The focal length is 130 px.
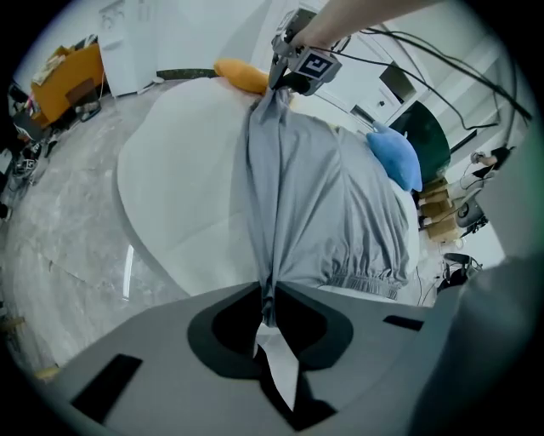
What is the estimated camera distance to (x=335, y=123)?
0.43m

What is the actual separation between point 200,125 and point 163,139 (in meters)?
0.06

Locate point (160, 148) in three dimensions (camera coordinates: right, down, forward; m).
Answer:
(-0.140, -0.090, 0.124)

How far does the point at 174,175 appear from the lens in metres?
0.13

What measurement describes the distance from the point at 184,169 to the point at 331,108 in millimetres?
728

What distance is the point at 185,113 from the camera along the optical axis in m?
0.15

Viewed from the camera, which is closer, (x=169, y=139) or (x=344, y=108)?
(x=169, y=139)

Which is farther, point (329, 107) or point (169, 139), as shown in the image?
point (329, 107)

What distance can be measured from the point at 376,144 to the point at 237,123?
464mm

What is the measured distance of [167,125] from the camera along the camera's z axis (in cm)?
13.3

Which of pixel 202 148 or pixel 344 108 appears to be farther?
pixel 344 108

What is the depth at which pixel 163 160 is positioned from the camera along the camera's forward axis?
0.12 metres

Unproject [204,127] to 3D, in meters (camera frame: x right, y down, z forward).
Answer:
(-0.095, -0.135, 0.155)

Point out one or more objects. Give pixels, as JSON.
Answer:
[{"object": "blue pillow", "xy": [394, 157]}]

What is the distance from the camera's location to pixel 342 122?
46.0cm

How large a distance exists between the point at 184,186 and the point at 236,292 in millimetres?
127

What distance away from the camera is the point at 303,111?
38.4 cm

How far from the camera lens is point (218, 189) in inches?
5.91
